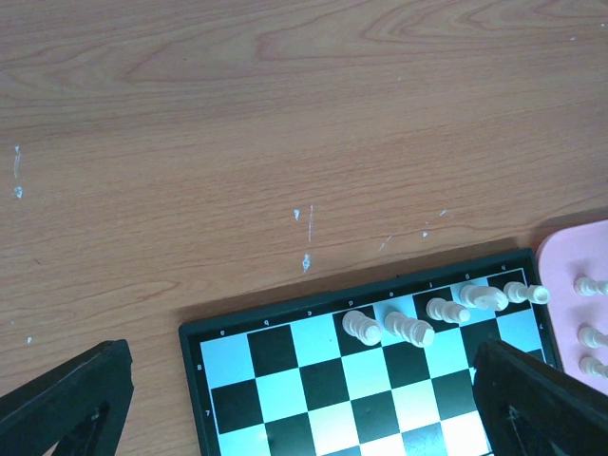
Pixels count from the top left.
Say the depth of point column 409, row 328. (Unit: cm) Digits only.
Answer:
23.6
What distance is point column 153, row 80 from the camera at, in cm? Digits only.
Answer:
29.0
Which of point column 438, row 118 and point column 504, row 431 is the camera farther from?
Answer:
point column 438, row 118
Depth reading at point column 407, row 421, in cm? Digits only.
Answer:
27.0
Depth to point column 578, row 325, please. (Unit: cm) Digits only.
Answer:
30.9
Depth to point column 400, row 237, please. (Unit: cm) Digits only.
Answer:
30.1
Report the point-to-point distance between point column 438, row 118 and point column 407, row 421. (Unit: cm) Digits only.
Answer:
24.3
